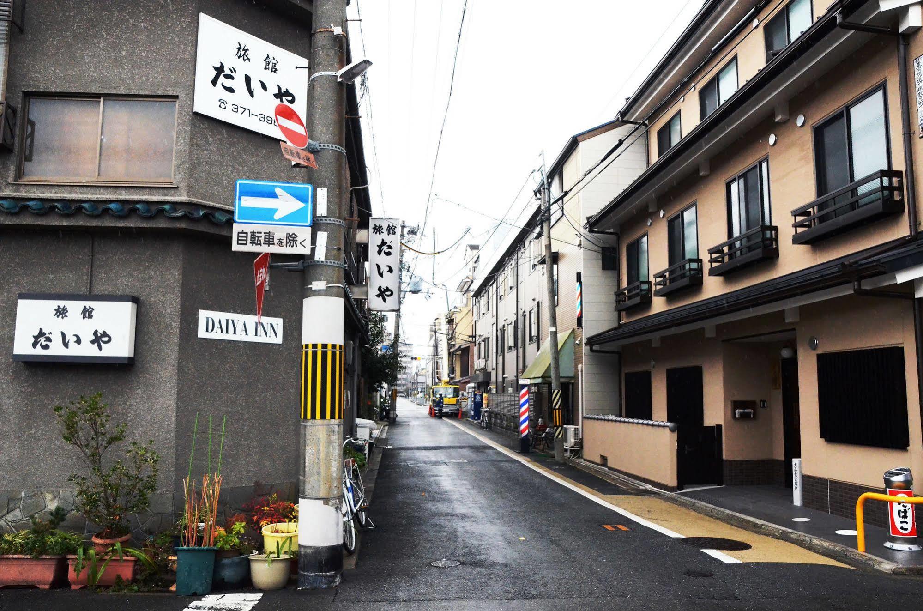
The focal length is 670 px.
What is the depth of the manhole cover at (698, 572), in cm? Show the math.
Edges: (684, 572), (713, 574)
Real span ≈ 34.3 cm
Span in the image = √((713 − 684)² + (574 − 572)²) = 29 px
Distance from the camera = focal length × real span ÷ span in the image = 670 × 34.3 ÷ 29 = 792.4 cm
